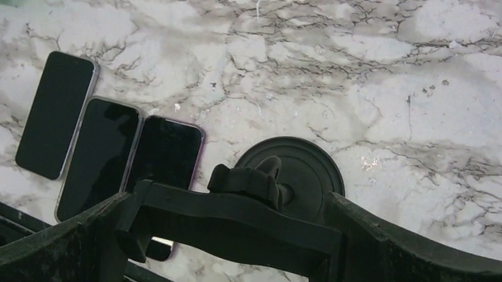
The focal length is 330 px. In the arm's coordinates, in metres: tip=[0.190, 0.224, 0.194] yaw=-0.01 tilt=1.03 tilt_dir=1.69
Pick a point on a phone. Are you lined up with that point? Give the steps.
Phone: pixel (68, 79)
Where the gripper would land if lowered vertically: (227, 202)
Gap right in the image ≈ -0.235 m
Gap up in the image ≈ 0.148 m
Image right, in the arm's axes = (cos(yaw), sin(yaw)) = (cos(-0.01), sin(-0.01)) = (1.000, -0.010)
Image up, in the arm's axes = (-sin(yaw), cos(yaw)) = (0.010, 1.000)
Move = gap right × image right + gap up × image up = -0.235 × (1.000, -0.010) + 0.148 × (0.010, 1.000) = (-0.234, 0.150) m
Goal = tip + move = (0.190, 0.224) + (-0.234, 0.150) = (-0.044, 0.374) m
Distance to move = √((-0.234)² + 0.150²) = 0.278 m
Lined up (within 0.02 m)? 0.278 ≥ 0.02, so no
